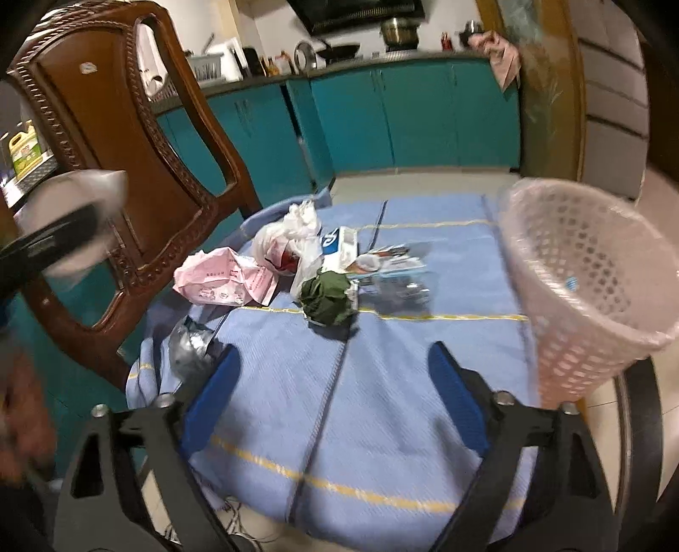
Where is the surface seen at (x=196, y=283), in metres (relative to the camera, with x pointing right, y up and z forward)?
(-0.167, -0.009, 0.283)

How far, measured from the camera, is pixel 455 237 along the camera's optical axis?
0.297 metres

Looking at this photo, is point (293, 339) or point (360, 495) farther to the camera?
point (293, 339)

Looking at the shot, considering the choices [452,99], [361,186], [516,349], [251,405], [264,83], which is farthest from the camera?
[361,186]

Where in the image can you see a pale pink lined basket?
(585, 297)

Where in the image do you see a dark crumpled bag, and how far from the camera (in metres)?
[191, 344], 0.220 metres

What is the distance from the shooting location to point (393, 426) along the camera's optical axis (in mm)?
157

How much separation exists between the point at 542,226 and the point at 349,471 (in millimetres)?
375

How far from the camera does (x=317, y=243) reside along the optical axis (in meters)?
0.290

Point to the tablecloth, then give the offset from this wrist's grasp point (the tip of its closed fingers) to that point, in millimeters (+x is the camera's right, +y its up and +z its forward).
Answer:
(382, 403), offset (33, -57, 45)

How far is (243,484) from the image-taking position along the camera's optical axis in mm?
145

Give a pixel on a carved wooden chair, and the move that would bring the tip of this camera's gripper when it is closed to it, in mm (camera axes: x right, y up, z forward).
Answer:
[128,166], offset (-273, 180, 110)

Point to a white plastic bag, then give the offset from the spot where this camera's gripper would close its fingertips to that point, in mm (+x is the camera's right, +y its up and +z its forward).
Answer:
[288, 237], offset (-54, 79, 158)

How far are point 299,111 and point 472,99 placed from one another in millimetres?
993

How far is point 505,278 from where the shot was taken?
0.224 m

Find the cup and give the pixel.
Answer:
[85, 191]

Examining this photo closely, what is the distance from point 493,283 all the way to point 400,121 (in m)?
1.480

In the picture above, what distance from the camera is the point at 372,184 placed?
5.132ft

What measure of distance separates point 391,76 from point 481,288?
150.0cm

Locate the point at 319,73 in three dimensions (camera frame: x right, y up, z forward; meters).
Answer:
(-0.101, 1.234, 1.243)

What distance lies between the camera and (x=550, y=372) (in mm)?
189

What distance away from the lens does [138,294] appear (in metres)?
0.248

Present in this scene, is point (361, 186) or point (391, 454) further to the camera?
point (361, 186)
